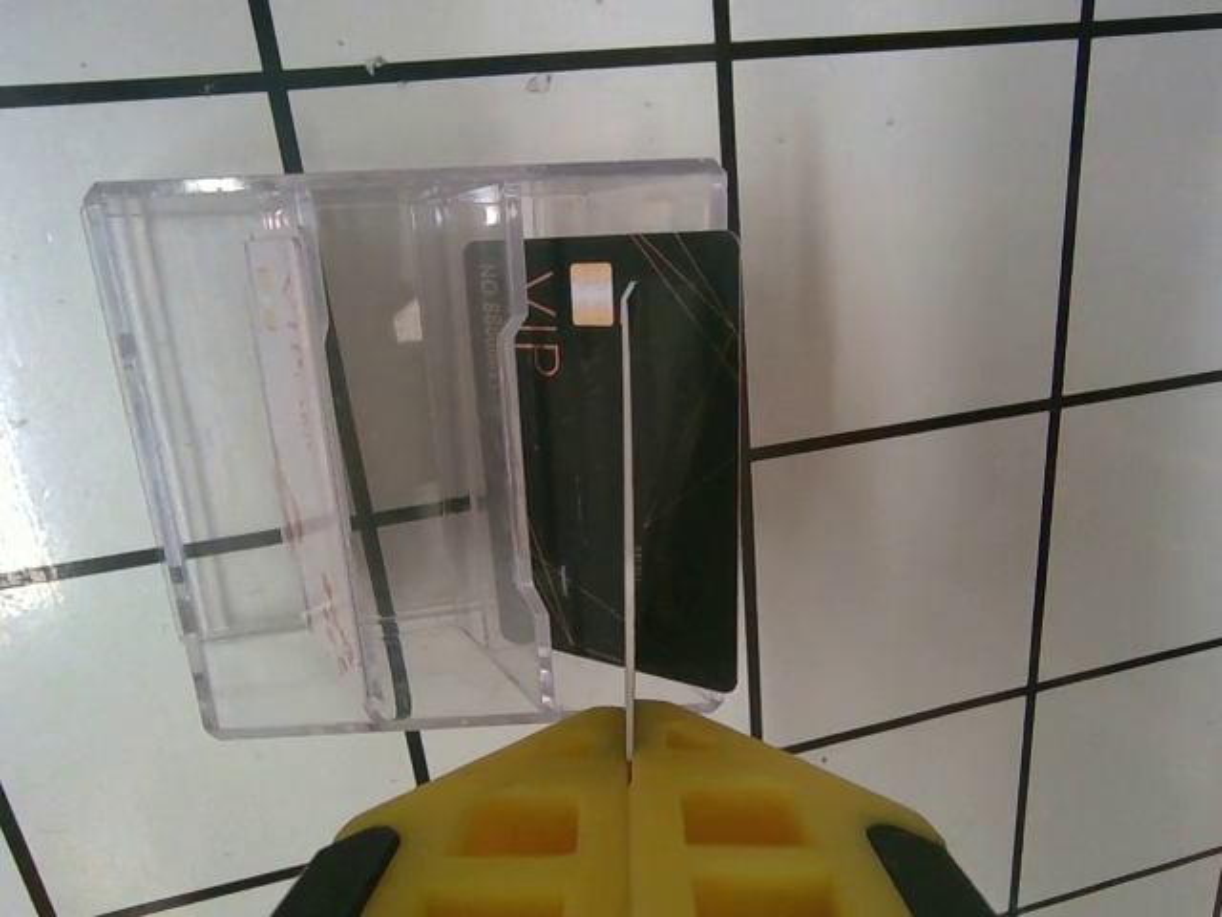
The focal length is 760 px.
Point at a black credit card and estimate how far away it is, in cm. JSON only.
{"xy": [676, 277], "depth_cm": 12.7}
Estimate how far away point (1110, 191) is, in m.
0.21
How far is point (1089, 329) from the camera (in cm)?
21.9
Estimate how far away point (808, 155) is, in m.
0.19
